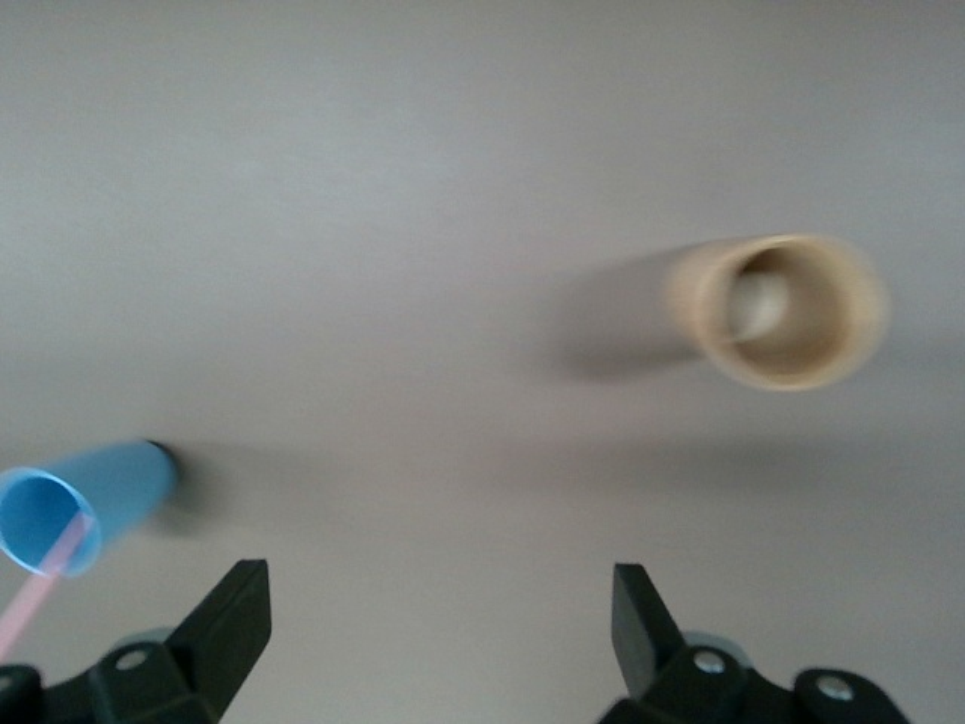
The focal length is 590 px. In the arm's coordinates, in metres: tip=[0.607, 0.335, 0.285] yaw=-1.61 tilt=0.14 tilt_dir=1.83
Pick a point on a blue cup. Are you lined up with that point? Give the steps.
Blue cup: at (85, 496)
Where the gripper would land: (520, 383)
Error right in the image: about -0.291 m
Error up in the image: about -0.064 m
Image right, in the arm's axes = (cos(yaw), sin(yaw)) = (cos(-1.61), sin(-1.61)) = (-0.039, -0.999)
Image up, in the arm's axes = (-sin(yaw), cos(yaw)) = (0.999, -0.039)
Move = error right * image right + error up * image up = -0.291 * (-0.039, -0.999) + (-0.064) * (0.999, -0.039) = (-0.053, 0.293) m
Target = tip + move = (0.607, 0.335) + (-0.053, 0.293) = (0.554, 0.628) m
Length of the move = sqrt((-0.053)^2 + 0.293^2) = 0.298 m
Lined up (within 0.02 m)? 0.298 >= 0.02, so no
